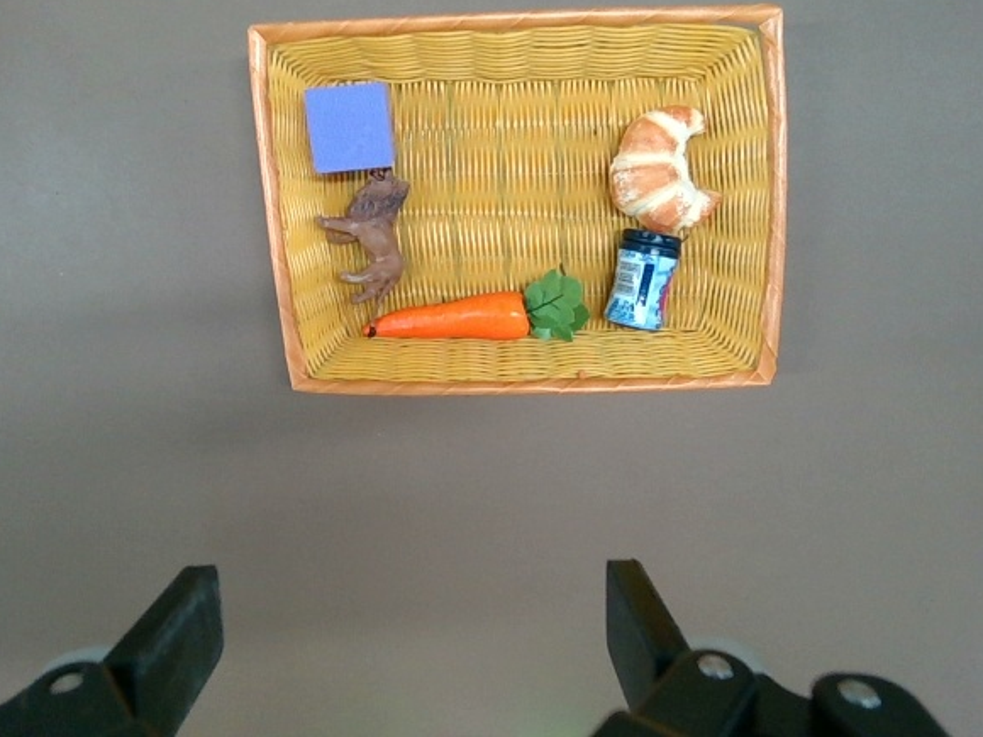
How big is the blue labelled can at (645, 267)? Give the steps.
Actual span ≈ 7.6 cm
Opposite edges: (633, 325), (653, 233)
Span in the image = √((653 - 633)² + (325 - 233)²) = 94 px
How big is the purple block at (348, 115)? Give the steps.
Actual span ≈ 6.1 cm
Opposite edges: (345, 85), (354, 170)
Span in the image = √((354 - 345)² + (170 - 85)²) = 85 px
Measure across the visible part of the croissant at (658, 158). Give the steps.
Actual span ≈ 9.8 cm
Opposite edges: (648, 112), (675, 235)
Span in the image = √((675 - 648)² + (235 - 112)²) = 126 px
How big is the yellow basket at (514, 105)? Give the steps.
Actual span ≈ 39.2 cm
Opposite edges: (267, 211), (786, 193)
Span in the image = √((786 - 267)² + (211 - 193)²) = 519 px
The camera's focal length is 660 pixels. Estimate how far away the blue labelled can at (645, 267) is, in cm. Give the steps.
Distance = focal length × actual span / span in the image = 660 × 7.6 / 94 = 53.4 cm
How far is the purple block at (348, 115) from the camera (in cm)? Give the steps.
Distance = focal length × actual span / span in the image = 660 × 6.1 / 85 = 47.4 cm
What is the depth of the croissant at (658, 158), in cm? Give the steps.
Distance = focal length × actual span / span in the image = 660 × 9.8 / 126 = 51.3 cm
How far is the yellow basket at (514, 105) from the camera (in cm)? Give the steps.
Distance = focal length × actual span / span in the image = 660 × 39.2 / 519 = 49.8 cm
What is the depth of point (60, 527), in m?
0.631
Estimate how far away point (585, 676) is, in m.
0.645
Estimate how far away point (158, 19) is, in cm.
54.2
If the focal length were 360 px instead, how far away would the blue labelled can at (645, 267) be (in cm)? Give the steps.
Distance = focal length × actual span / span in the image = 360 × 7.6 / 94 = 29.1 cm
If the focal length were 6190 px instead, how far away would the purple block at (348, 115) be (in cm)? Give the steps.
Distance = focal length × actual span / span in the image = 6190 × 6.1 / 85 = 444.2 cm
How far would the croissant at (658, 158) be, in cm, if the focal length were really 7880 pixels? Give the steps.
Distance = focal length × actual span / span in the image = 7880 × 9.8 / 126 = 612.9 cm
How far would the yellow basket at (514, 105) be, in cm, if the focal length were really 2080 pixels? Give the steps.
Distance = focal length × actual span / span in the image = 2080 × 39.2 / 519 = 157.1 cm
